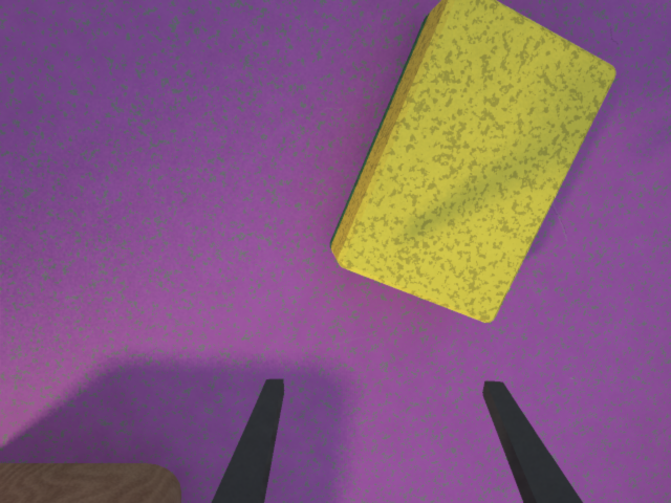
- Estimate the distance between the camera and the sponge near column 470, row 155.
- Close to 15.8 centimetres.
- Guess how far the surface at column 135, row 192 is from the lens.
- That's 17.9 centimetres.
- I need to know which is nearer the camera, the surface at column 562, row 306 or the surface at column 359, row 245.
- The surface at column 359, row 245 is closest.
- What's the range from the camera to the surface at column 314, row 28?
- It's about 17.4 centimetres away.
- How far off is the surface at column 368, row 132 from whoever took this picture?
- About 18.5 centimetres.
- What's the length of the vector from the sponge near column 470, row 155 to the surface at column 135, row 192?
- Close to 13.9 centimetres.
- What's the camera's distance to the surface at column 113, row 193?
- Depth: 17.8 centimetres.
- Could you estimate how far the surface at column 268, row 91 is from the camera?
- The surface at column 268, row 91 sits about 17.7 centimetres away.
